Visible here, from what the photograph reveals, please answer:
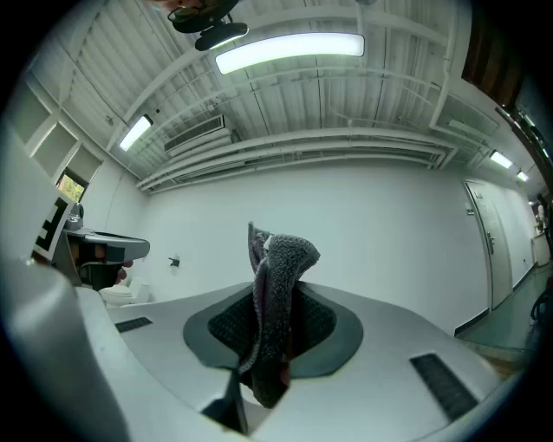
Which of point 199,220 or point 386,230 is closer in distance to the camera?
point 386,230

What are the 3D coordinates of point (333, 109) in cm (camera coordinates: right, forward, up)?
(69.1, 121.0, 135.0)

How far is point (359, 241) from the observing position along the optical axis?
117.8 cm

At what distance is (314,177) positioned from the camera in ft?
5.332

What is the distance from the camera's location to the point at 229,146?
148.6 cm

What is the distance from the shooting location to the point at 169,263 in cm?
158.1

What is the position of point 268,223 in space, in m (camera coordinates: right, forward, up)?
(-0.097, 1.518, -0.026)

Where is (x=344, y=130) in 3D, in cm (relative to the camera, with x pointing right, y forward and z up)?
(73.0, 112.9, 96.8)

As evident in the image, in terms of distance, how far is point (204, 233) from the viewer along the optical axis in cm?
168.3

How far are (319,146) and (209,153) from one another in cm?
146.6

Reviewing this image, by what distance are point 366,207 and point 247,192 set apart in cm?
153.0

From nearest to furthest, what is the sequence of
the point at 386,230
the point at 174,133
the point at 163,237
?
the point at 386,230 < the point at 174,133 < the point at 163,237

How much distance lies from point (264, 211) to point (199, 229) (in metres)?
1.009

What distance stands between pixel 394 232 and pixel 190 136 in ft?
9.201

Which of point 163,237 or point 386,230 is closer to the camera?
point 386,230

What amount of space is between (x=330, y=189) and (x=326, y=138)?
66.7cm

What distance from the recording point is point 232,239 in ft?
5.029

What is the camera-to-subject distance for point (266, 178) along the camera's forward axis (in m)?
1.819

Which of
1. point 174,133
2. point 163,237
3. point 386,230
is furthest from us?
point 163,237

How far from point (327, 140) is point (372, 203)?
89.9 centimetres

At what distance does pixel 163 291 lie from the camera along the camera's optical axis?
144.4 cm

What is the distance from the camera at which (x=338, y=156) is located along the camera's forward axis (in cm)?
145.8

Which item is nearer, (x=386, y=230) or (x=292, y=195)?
(x=386, y=230)
